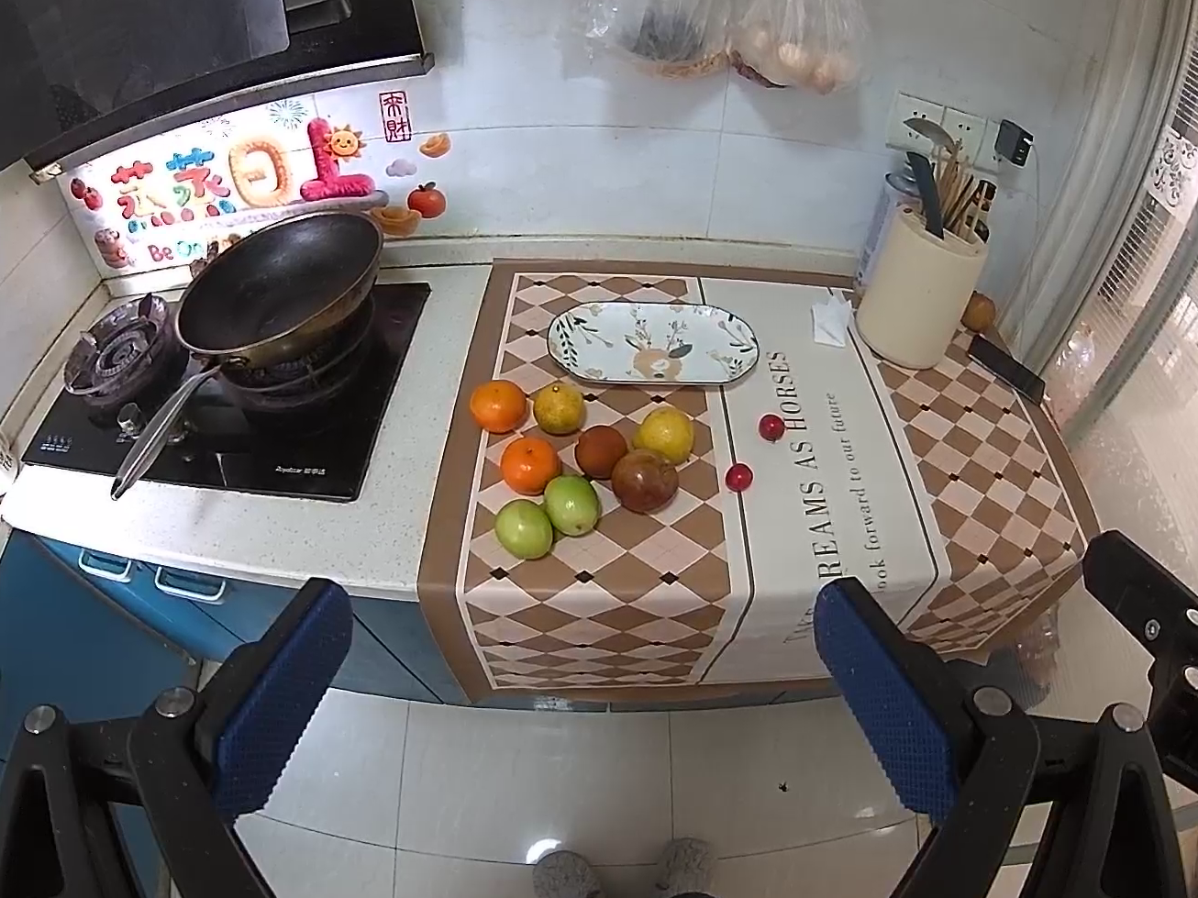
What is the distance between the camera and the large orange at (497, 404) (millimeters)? ~634 mm
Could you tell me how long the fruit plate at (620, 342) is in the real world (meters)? ~0.283 m
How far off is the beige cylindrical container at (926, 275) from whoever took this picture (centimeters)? ~63.6 cm
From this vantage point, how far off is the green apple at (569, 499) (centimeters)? ~54.7 cm
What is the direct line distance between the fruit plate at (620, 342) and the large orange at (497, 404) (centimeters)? ~21.2 cm
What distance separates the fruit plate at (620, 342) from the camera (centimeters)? ~75.8 cm
